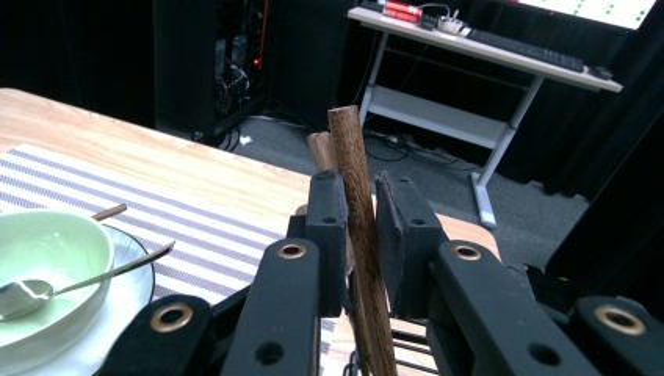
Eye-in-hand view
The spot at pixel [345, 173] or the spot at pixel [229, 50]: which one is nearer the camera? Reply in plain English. Comparing the spot at pixel [345, 173] and the spot at pixel [229, 50], the smaller distance from the camera belongs to the spot at pixel [345, 173].
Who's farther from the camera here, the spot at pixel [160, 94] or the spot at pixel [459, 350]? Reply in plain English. Of the spot at pixel [160, 94] and the spot at pixel [459, 350], the more remote from the camera is the spot at pixel [160, 94].
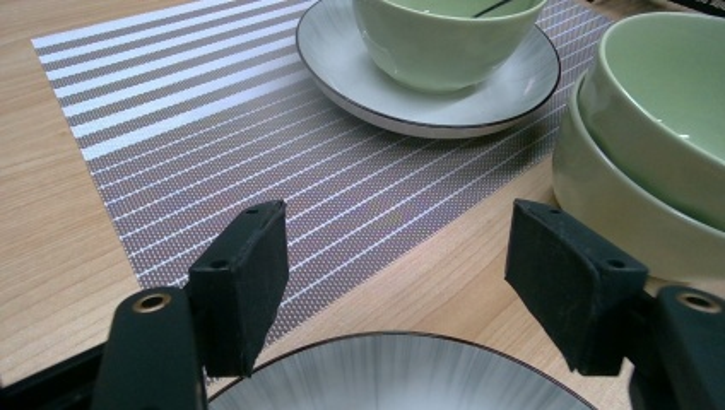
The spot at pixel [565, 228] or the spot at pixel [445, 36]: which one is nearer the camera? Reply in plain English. Comparing the spot at pixel [565, 228] and the spot at pixel [445, 36], the smaller distance from the camera belongs to the spot at pixel [565, 228].
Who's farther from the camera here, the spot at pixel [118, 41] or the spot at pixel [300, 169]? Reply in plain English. Of the spot at pixel [118, 41] and the spot at pixel [300, 169], the more remote from the camera is the spot at pixel [118, 41].
